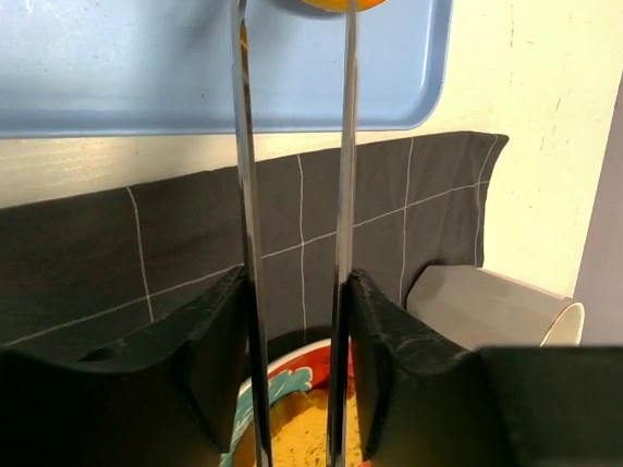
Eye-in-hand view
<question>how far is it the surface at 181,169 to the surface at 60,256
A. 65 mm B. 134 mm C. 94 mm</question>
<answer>A. 65 mm</answer>
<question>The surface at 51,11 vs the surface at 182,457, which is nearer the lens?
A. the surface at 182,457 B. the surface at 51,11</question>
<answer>A. the surface at 182,457</answer>
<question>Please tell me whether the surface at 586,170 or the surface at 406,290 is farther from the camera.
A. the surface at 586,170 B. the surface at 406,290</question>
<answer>A. the surface at 586,170</answer>
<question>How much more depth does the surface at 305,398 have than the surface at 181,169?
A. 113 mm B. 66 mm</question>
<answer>B. 66 mm</answer>
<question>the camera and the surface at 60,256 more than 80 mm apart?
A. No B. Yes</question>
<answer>B. Yes</answer>
